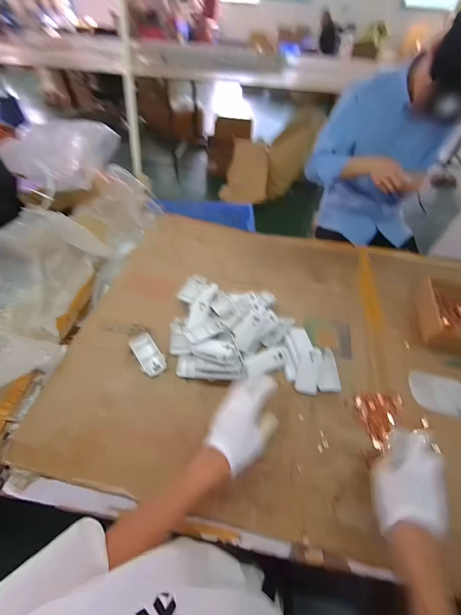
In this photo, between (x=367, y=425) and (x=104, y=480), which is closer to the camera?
(x=104, y=480)

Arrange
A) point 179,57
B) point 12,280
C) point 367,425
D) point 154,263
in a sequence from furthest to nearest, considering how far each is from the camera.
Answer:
point 179,57 > point 154,263 > point 12,280 > point 367,425

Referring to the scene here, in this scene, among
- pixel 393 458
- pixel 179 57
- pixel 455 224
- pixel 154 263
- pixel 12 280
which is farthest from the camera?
pixel 179 57

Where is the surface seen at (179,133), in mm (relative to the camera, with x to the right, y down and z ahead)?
(-469, -1598, 2364)

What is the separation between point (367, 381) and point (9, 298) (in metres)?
0.824

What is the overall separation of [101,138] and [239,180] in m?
1.776

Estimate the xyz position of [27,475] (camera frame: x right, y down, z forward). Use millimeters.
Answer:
(-348, 288, 441)

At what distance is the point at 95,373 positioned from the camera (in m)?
0.542

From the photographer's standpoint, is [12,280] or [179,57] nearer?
[12,280]

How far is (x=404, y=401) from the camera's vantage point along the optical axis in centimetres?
52.2

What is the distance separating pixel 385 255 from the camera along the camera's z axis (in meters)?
0.878

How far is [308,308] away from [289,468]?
39.1cm

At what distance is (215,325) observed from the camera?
58.9 centimetres

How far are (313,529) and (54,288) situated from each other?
69.3 centimetres

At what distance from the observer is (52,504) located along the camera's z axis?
0.419 metres

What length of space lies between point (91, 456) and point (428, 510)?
0.531m

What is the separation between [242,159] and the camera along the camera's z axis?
216.8 cm

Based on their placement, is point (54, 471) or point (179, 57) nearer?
point (54, 471)

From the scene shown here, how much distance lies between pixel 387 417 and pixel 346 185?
2.635 feet

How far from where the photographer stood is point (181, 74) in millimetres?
2077

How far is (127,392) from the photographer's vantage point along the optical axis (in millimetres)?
532

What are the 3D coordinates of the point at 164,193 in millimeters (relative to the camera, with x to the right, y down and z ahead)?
(-624, -1081, 2437)

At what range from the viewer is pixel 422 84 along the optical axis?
2.449ft
